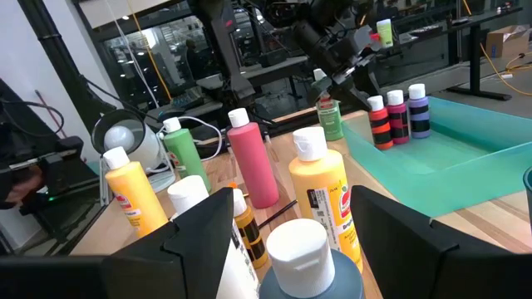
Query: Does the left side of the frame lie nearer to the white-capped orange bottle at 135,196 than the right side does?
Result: yes
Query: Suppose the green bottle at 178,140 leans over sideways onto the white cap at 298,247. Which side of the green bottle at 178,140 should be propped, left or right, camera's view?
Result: right
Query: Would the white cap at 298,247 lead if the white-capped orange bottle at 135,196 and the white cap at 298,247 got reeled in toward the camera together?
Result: yes
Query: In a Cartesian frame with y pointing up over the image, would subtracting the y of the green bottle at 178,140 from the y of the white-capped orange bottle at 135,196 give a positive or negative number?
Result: negative
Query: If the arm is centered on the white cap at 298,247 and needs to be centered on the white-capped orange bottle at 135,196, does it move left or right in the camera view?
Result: left
